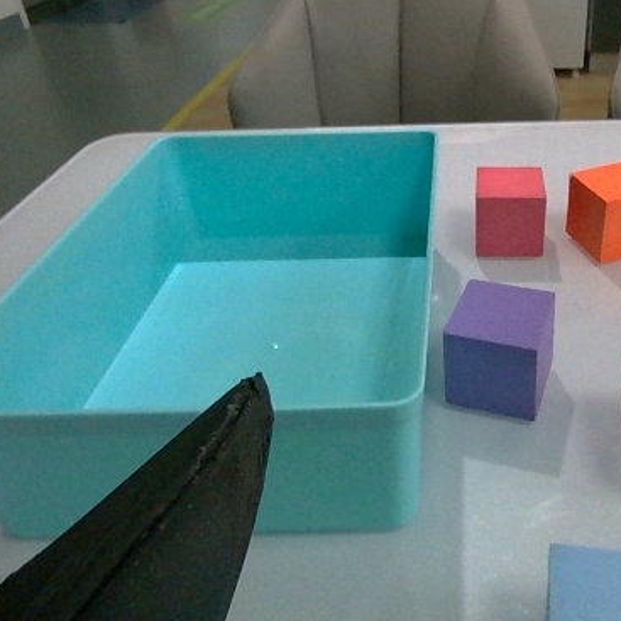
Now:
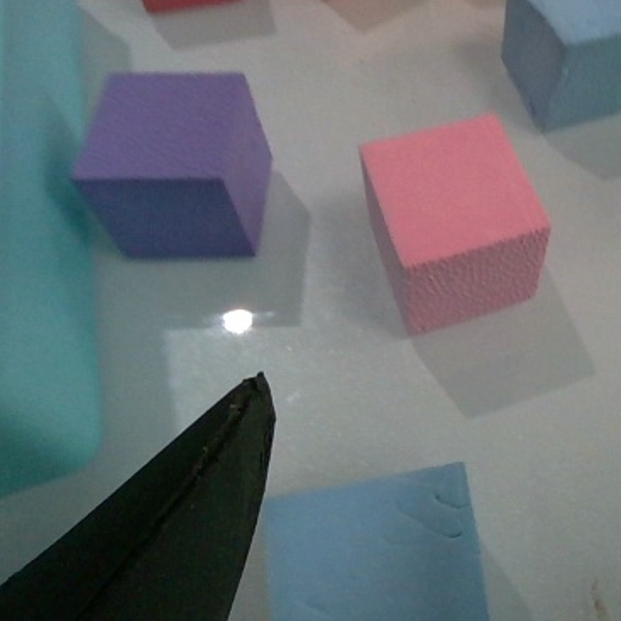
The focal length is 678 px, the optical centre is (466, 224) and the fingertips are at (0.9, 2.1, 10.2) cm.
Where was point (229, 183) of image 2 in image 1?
[538, 356]
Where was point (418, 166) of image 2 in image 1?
out of view
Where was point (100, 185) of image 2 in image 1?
[458, 340]
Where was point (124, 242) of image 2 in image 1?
[451, 389]
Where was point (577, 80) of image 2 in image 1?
out of view
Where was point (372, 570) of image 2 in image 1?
out of view
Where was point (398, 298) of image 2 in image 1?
out of view
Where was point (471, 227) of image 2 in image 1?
out of view
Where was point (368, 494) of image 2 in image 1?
out of view
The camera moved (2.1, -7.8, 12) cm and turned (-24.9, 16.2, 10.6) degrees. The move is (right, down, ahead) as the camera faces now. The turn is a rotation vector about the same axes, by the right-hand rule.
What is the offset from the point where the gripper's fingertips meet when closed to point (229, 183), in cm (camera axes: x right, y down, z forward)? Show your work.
Match in image 1: (538, 356)
Lens distortion: small
With the camera's turn undone = (538, 356) rotated by (24.9, -16.2, -10.6) degrees = (338, 58)
Shift in y = 58 - 183 = -125 px
Pixels from centre = 58 - 224 = -166 px
Depth = (focal length * move down - pixels from centre * move ahead) / shift = (678 * (-7.8) - (-166) * 12) / (-125) = (-5288.4 - (-1992)) / (-125) = -3296.4 / (-125) = 26.4 cm
Right of the camera = (x - centre x) * depth / focal length = (229 - 466) * 26.4 / 678 = -9.2 cm
Down from the camera = (y - centre y) * depth / focal length = (183 - 224) * 26.4 / 678 = -1.6 cm
From the fingertips = (right, down, depth) - fingertips = (-9.2, -1.6, 26.4) - (0.9, 2.1, 10.2) = (-10.1, -3.7, 16.2) cm
Between the fingers? no
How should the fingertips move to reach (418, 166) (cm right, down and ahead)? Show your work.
Match in image 1: out of view, so can't triangulate
Estimated depth ≈ 26.4 cm
Right of the camera = (x - centre x) * depth / focal length = (418 - 466) * 26.4 / 678 = -1.9 cm
Down from the camera = (y - centre y) * depth / focal length = (166 - 224) * 26.4 / 678 = -2.3 cm
From the fingertips = (right, down, depth) - fingertips = (-1.9, -2.3, 26.4) - (0.9, 2.1, 10.2) = (-2.8, -4.4, 16.2) cm
Between the fingers? no
